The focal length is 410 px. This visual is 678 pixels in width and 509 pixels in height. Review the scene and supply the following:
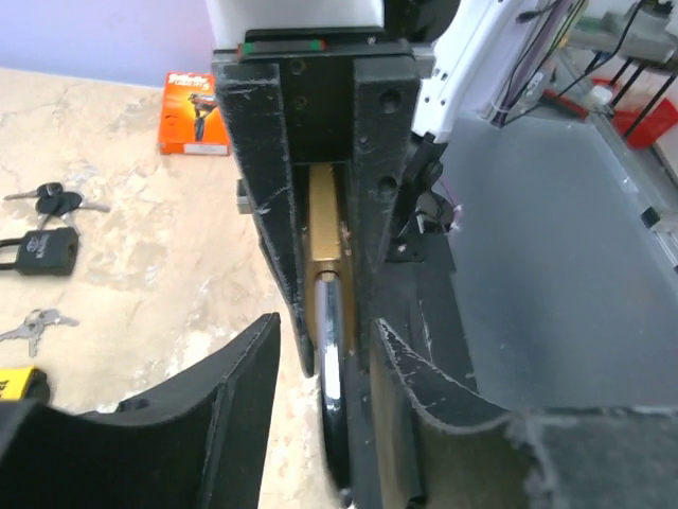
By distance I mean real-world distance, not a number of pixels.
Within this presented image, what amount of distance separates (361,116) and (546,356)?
1.553 ft

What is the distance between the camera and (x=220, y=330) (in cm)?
45.6

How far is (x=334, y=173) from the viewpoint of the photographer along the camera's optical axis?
0.169 m

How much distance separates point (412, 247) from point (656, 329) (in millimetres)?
361

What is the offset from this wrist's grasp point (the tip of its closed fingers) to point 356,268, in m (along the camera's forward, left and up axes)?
(0.016, -0.012, 0.020)

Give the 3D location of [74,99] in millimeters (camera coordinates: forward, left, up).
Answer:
(633, 421, 246)

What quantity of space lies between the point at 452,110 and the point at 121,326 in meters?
0.434

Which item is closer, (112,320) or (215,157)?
(112,320)

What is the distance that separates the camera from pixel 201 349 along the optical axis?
440 millimetres

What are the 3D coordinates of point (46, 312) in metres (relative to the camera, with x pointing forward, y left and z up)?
(0.429, 0.315, -0.057)

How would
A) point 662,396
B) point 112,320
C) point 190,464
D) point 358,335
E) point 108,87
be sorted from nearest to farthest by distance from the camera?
point 190,464 → point 358,335 → point 112,320 → point 662,396 → point 108,87

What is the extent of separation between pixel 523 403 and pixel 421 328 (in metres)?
0.141

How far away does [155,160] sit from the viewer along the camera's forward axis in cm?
58.9

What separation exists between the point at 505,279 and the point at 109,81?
2.298ft

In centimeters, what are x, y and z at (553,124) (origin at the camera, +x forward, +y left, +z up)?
(84.6, -42.9, 27.5)

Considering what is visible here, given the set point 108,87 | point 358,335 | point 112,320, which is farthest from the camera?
point 108,87

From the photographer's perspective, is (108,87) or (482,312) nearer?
(482,312)

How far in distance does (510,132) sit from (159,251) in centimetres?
66.5

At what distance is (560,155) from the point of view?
78.3 centimetres

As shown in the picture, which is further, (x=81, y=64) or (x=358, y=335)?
(x=81, y=64)

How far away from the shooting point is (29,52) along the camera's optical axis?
0.673 meters

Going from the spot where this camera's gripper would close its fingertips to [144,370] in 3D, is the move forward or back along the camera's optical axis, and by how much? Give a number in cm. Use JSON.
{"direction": "forward", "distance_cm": 26.7}

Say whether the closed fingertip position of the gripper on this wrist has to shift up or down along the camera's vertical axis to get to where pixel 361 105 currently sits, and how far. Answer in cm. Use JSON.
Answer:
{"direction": "up", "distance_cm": 7.5}

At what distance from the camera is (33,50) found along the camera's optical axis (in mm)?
670

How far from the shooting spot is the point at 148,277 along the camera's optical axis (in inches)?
18.83

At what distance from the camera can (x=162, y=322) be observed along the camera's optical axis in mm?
449

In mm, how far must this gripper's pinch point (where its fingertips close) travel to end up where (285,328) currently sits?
336
